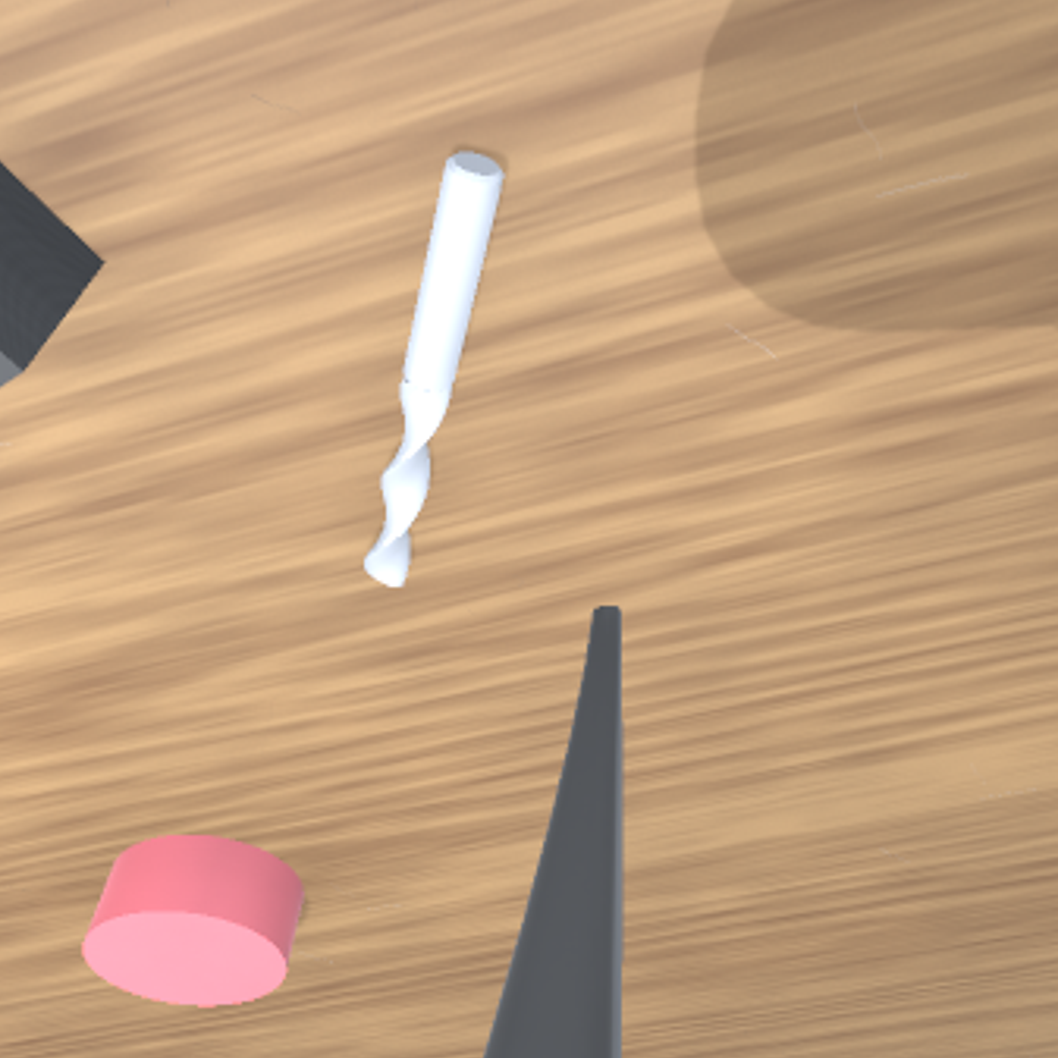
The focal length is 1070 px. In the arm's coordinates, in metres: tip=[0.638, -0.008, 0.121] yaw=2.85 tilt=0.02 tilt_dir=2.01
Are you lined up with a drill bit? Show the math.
Drill bit: at (434, 346)
Going straight down, the gripper lands at: (837, 185)
Offset right in the image ≈ -0.078 m
Offset up in the image ≈ -0.025 m
Image right, in the arm's axes = (cos(yaw), sin(yaw)) = (cos(2.85), sin(2.85)) = (-0.958, 0.287)
Image up, in the arm's axes = (-sin(yaw), cos(yaw)) = (-0.287, -0.958)
Move = offset right * image right + offset up * image up = -0.078 * (-0.958, 0.287) + (-0.025) * (-0.287, -0.958) = (0.082, 0.002) m
Target = tip + move = (0.638, -0.008) + (0.082, 0.002) = (0.720, -0.006) m
Length of the move = sqrt(0.082^2 + 0.002^2) = 0.082 m
Lined up (within 0.02 m)? 0.082 >= 0.02, so no
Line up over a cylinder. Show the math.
Cylinder: at (196, 921)
Going straight down, the gripper lands at: (837, 185)
Offset right in the image ≈ -0.174 m
Offset up in the image ≈ -0.213 m
Image right, in the arm's axes = (cos(yaw), sin(yaw)) = (cos(2.85), sin(2.85)) = (-0.958, 0.287)
Image up, in the arm's axes = (-sin(yaw), cos(yaw)) = (-0.287, -0.958)
Move = offset right * image right + offset up * image up = -0.174 * (-0.958, 0.287) + (-0.213) * (-0.287, -0.958) = (0.228, 0.154) m
Target = tip + move = (0.638, -0.008) + (0.228, 0.154) = (0.866, 0.146) m
Length of the move = sqrt(0.228^2 + 0.154^2) = 0.275 m
Already lined up (within 0.02 m)? 0.275 >= 0.02, so no
